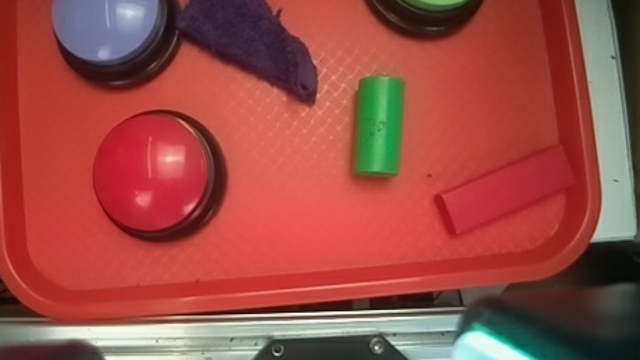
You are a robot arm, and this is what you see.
Slicing the image top to bottom at a point between the purple button at (x=111, y=15) and the dark purple-blue fuzzy rag, would the dark purple-blue fuzzy rag be in the right or left half?
Right
After applying np.flipud to the image, which would appear higher, the red block at (x=504, y=188) or the green cylinder at (x=379, y=125)?
The red block
Of the purple button at (x=111, y=15) or the red block at (x=504, y=188), which would a left-moving sweep hit last?
The purple button
Which of the red-domed button at (x=156, y=173) or the purple button at (x=111, y=15) sits with a smaller gap to the image's upper border?
The purple button
After a horizontal flip of the picture, would the green cylinder at (x=379, y=125) sit further to the right or left than the red-domed button at (x=156, y=173)?
Left
If a laser pointer held at the red-domed button at (x=156, y=173) put its dot on the green cylinder at (x=379, y=125), in which direction across the image was it shining, left or right?
Right
